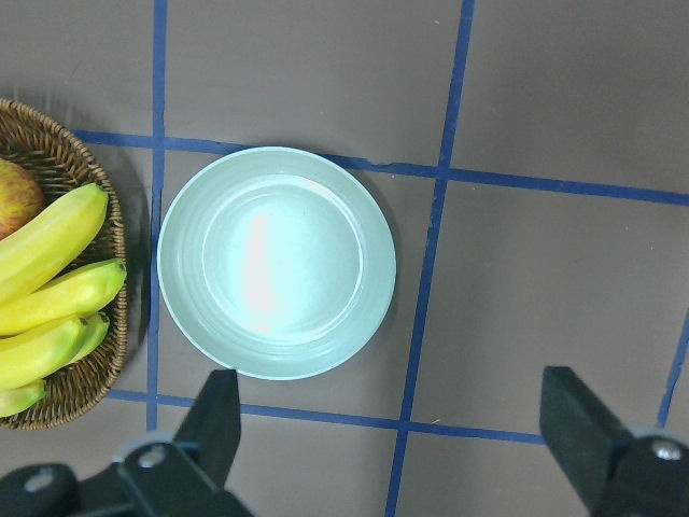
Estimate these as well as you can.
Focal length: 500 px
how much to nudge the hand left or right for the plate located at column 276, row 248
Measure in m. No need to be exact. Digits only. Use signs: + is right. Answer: -0.08
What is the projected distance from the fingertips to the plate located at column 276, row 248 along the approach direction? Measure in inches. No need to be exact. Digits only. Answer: 11
